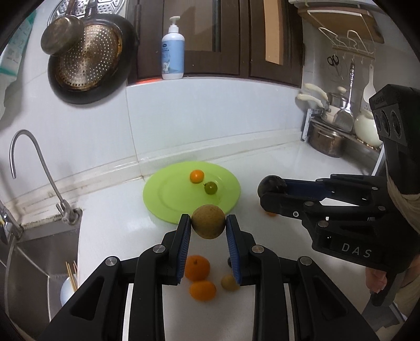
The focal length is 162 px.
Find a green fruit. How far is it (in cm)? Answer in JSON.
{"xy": [210, 187], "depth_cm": 34.8}
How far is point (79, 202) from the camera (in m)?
0.33
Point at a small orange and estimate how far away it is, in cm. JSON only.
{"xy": [197, 175], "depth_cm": 37.9}
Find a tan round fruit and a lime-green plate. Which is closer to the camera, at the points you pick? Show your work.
Tan round fruit: at (208, 221), depth ≈ 11.4 cm
Lime-green plate: at (168, 194), depth ≈ 35.5 cm
Depths: 11.4 < 35.5
Closer: tan round fruit
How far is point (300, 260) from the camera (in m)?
0.07
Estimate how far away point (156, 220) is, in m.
0.30
